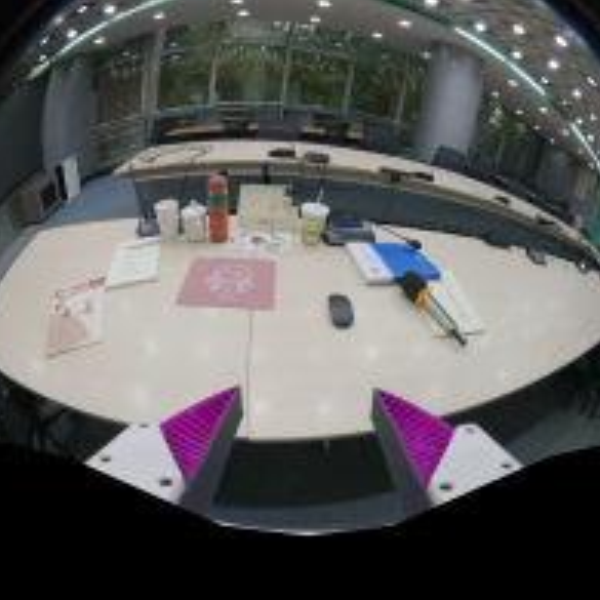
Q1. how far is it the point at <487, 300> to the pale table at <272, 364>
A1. about 0.781 m

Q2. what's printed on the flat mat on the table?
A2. It has a pale line drawing of a cartoon-like figure with small marks below it.

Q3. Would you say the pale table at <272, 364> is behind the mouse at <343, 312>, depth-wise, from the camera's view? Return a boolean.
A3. false

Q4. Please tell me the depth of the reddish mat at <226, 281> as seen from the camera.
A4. about 0.721 m

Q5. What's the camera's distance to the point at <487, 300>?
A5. about 0.795 m

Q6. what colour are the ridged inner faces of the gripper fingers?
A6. Bright purple / magenta

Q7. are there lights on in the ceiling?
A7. Yes, lots of small ones

